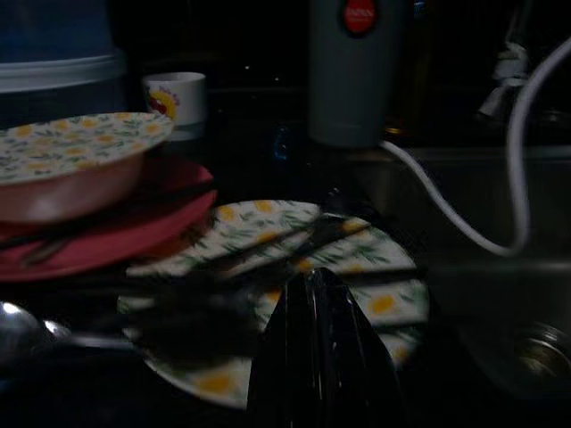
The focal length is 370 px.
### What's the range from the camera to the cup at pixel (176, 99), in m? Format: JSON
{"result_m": 0.471}

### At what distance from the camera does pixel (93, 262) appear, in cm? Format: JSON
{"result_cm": 23.7}

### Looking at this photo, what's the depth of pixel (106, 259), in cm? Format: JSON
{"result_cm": 24.0}

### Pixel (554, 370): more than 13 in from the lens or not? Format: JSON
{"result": true}

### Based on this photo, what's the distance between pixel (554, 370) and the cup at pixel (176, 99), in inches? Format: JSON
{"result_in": 24.3}

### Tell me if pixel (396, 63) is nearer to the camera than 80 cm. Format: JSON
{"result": true}

